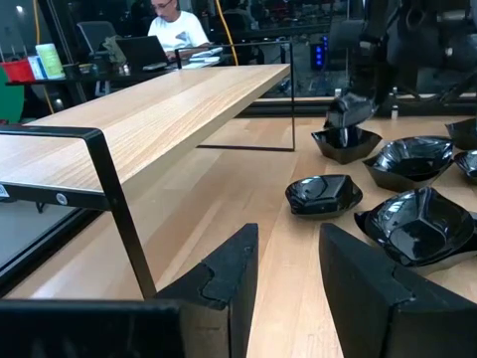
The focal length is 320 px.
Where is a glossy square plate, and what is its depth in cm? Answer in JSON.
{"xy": [413, 159], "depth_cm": 41.3}
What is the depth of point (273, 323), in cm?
25.4
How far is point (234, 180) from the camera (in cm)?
48.8
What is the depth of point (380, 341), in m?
0.065
